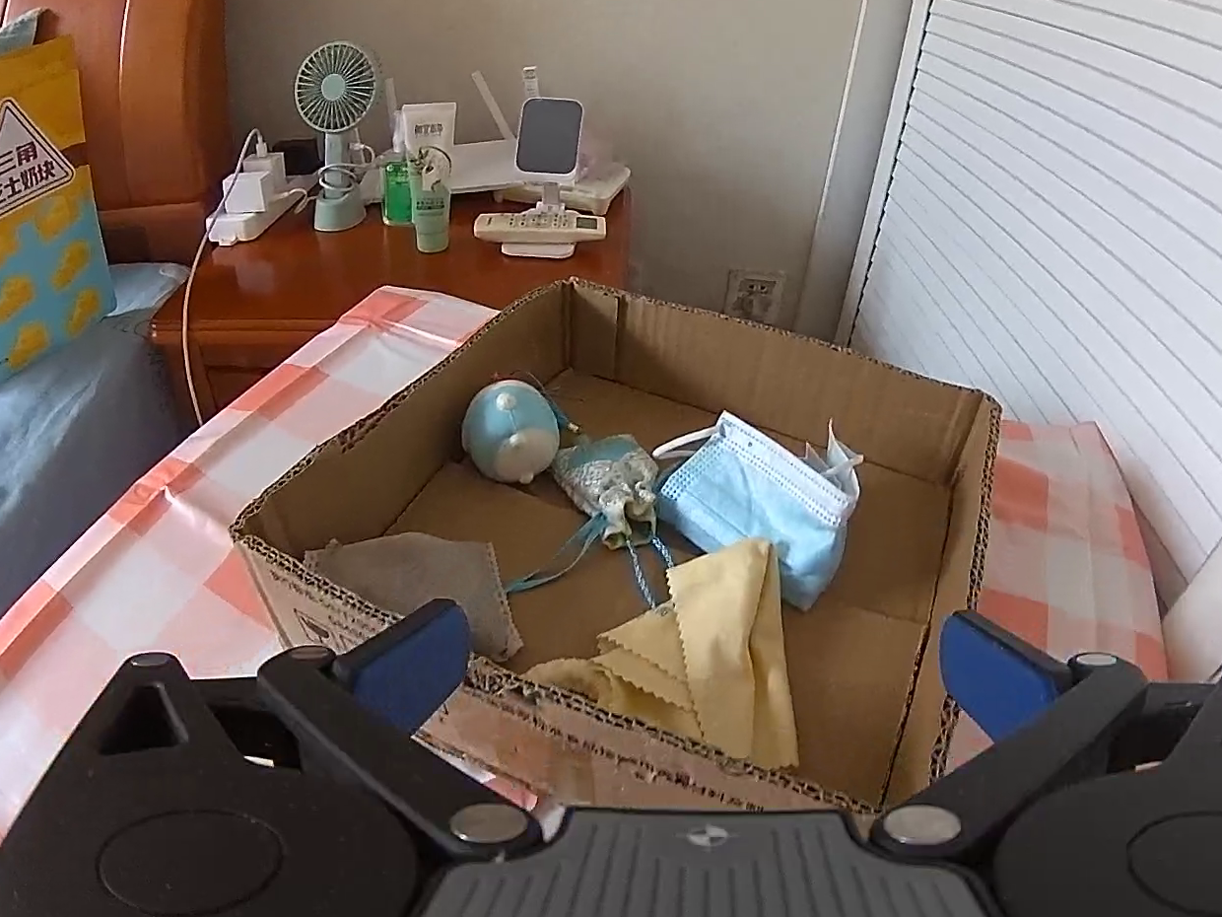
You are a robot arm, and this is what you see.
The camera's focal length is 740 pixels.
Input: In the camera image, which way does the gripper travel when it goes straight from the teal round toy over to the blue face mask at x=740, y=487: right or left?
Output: right
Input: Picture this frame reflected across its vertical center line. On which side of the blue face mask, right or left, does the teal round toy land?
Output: right
